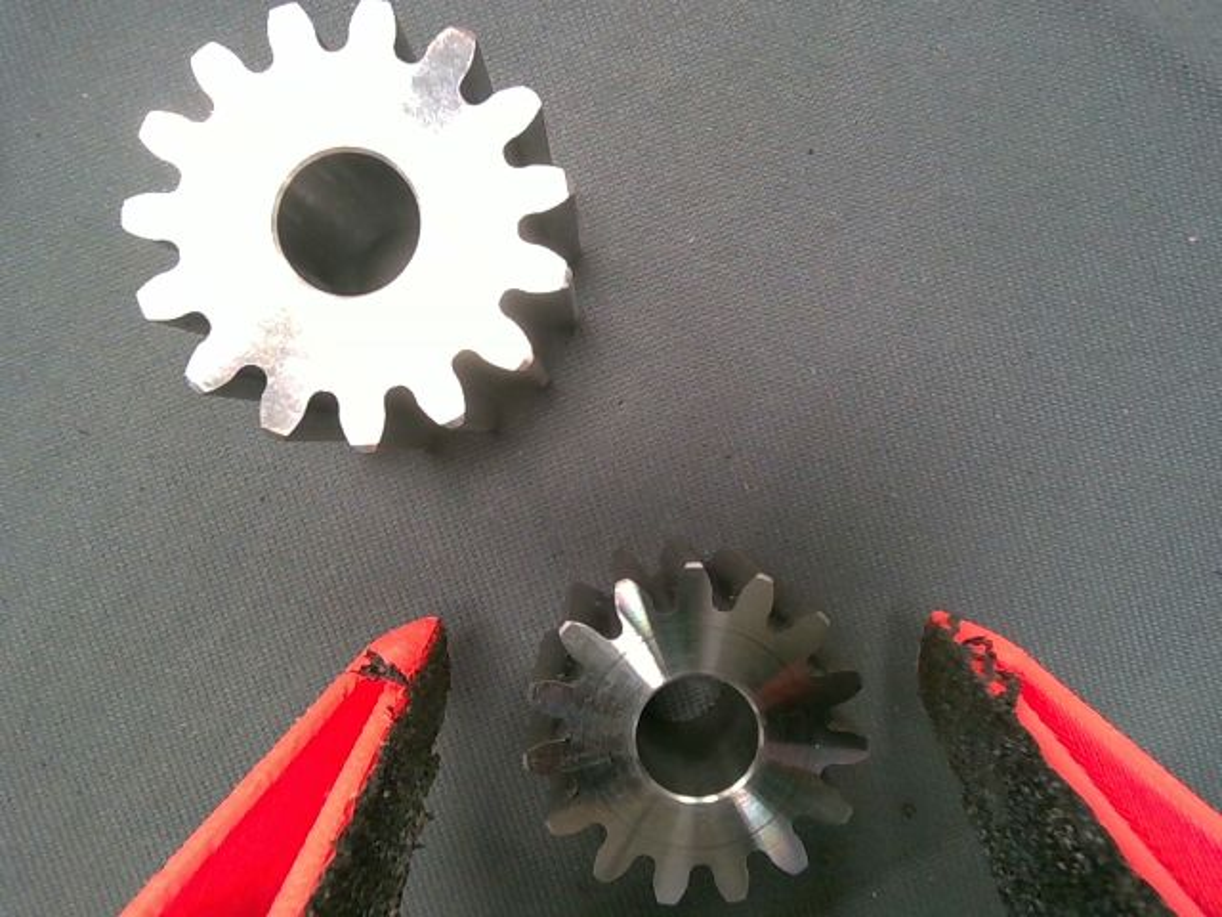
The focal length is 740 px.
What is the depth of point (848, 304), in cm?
10.8
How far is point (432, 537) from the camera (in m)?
0.11
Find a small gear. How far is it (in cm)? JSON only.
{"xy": [363, 218], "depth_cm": 9.0}
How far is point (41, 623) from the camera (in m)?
0.11
